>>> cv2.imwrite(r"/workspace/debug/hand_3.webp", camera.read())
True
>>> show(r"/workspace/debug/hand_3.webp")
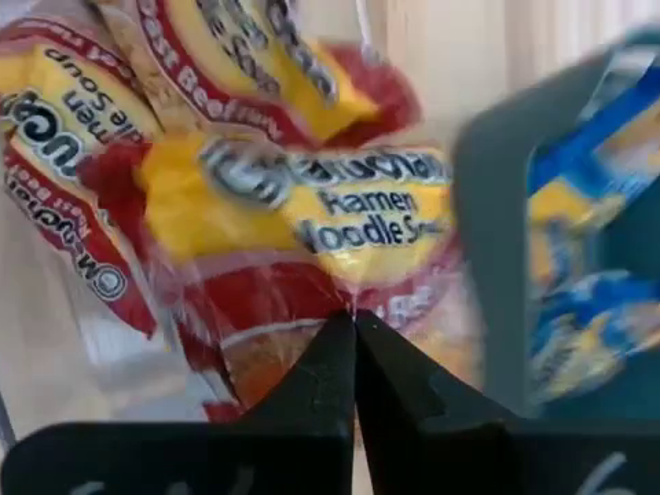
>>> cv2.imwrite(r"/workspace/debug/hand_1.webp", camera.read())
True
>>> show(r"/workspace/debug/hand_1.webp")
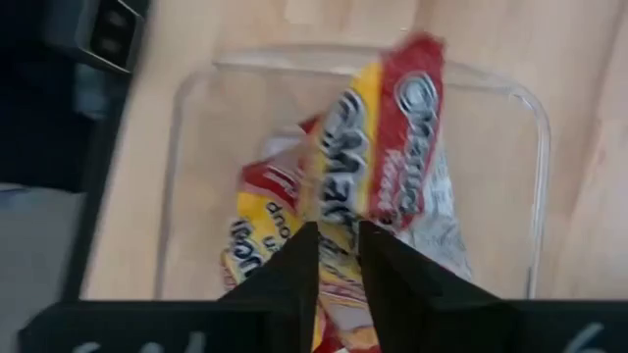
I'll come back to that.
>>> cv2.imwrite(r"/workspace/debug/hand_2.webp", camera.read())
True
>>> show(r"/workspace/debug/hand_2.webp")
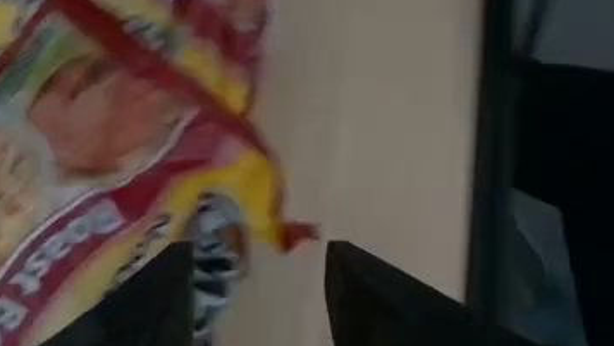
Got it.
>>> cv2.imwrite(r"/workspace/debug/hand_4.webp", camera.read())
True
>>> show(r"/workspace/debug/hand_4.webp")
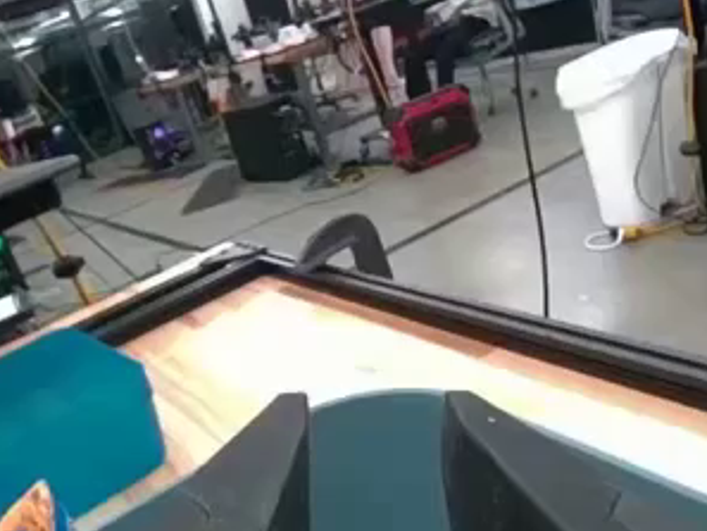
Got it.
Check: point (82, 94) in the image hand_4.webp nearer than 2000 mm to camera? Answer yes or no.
No

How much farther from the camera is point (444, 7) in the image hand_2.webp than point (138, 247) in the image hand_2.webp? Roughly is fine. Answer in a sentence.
Point (444, 7) in the image hand_2.webp sits 129 mm further back.

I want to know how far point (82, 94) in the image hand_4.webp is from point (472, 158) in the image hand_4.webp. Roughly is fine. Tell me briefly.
Best guess: 2699 mm.

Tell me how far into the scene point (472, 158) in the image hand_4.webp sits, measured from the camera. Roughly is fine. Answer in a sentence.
Its depth is about 4110 mm.

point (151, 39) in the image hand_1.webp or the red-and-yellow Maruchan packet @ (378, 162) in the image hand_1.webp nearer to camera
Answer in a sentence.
It's the red-and-yellow Maruchan packet @ (378, 162) in the image hand_1.webp.

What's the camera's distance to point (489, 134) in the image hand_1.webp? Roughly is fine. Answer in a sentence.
Its depth is about 228 mm.

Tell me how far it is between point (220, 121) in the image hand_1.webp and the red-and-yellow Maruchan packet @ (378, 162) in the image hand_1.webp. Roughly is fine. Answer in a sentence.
The distance is about 166 mm.

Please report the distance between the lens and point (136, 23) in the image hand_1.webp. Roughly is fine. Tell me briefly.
Roughly 234 mm from the viewpoint.

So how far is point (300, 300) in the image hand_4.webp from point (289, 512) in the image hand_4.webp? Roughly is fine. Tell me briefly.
~641 mm

